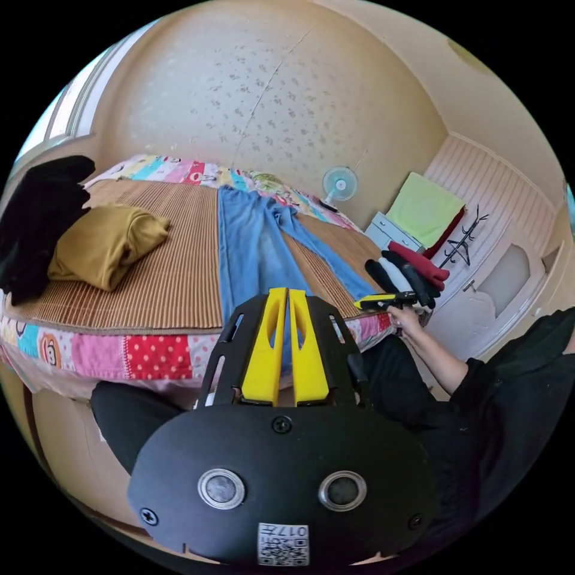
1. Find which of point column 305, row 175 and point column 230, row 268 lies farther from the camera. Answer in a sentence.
Point column 305, row 175 is more distant.
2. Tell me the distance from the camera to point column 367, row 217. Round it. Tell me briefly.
Approximately 2.4 meters.
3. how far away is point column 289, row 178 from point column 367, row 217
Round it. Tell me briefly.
Straight line: 1.5 meters.
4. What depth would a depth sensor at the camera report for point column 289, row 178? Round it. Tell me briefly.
Close to 1.6 meters.
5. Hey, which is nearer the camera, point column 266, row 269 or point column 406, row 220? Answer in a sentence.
That would be point column 266, row 269.
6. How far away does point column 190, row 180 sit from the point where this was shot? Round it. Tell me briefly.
About 0.8 meters.
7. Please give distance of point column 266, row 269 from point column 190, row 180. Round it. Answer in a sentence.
I'd say 0.9 meters.
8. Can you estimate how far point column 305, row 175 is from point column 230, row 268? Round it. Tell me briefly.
Around 1.8 meters, point to point.
